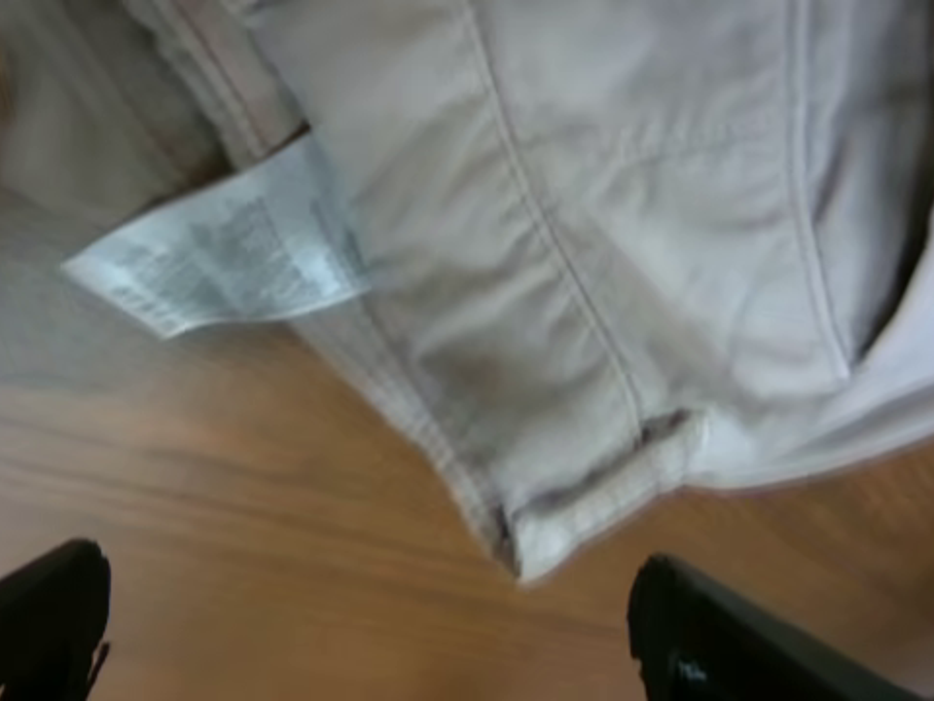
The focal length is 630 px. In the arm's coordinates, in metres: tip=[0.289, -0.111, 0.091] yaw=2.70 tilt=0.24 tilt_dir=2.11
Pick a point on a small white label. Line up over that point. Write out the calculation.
Small white label: pixel (240, 254)
Spot straight below the gripper: (302, 288)
Gap right in the image ≈ -0.015 m
Gap up in the image ≈ 0.012 m
Image right, in the arm's axes = (cos(yaw), sin(yaw)) = (cos(2.70), sin(2.70)) = (-0.904, 0.427)
Image up, in the arm's axes = (-sin(yaw), cos(yaw)) = (-0.427, -0.904)
Move = gap right · image right + gap up · image up = -0.015 · (-0.904, 0.427) + 0.012 · (-0.427, -0.904) = (0.008, -0.017) m
New position = tip + move = (0.289, -0.111) + (0.008, -0.017) = (0.297, -0.128) m
Distance to move = √(0.008² + (-0.017)²) = 0.019 m
Lined up before the move (within 0.02 m)? 0.019 < 0.02, so yes
